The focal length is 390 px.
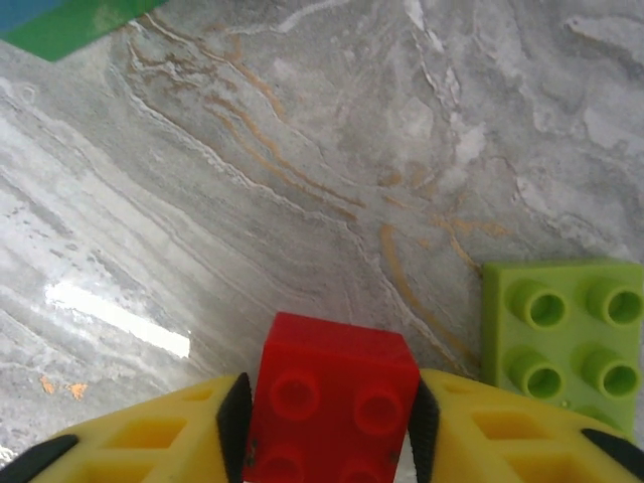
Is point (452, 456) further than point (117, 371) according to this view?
No

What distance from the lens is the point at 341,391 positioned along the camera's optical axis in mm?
77

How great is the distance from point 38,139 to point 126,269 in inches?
1.41

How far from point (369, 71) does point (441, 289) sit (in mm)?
53

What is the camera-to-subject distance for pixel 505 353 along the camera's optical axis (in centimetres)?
8.8

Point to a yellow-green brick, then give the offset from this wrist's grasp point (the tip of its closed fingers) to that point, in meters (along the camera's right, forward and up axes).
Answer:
[564, 337], offset (0.052, -0.007, 0.014)

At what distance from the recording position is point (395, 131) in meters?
0.089

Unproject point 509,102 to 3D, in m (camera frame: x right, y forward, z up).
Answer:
(0.042, 0.088, 0.032)

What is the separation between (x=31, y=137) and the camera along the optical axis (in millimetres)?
90

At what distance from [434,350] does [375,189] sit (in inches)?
1.66

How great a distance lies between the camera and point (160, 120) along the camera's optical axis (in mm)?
89

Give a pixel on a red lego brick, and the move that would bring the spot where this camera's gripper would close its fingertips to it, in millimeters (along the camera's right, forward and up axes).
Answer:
(337, 367), offset (2, -16, 11)

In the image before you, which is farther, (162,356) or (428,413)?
(162,356)

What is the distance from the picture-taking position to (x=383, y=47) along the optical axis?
0.087m

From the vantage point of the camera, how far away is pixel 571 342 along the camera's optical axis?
86mm

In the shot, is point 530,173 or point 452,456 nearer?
point 452,456

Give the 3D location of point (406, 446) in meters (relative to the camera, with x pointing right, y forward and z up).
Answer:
(0.021, 0.100, -0.052)

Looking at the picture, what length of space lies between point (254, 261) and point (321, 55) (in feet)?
0.161

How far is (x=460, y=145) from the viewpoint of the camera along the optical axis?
0.090 meters
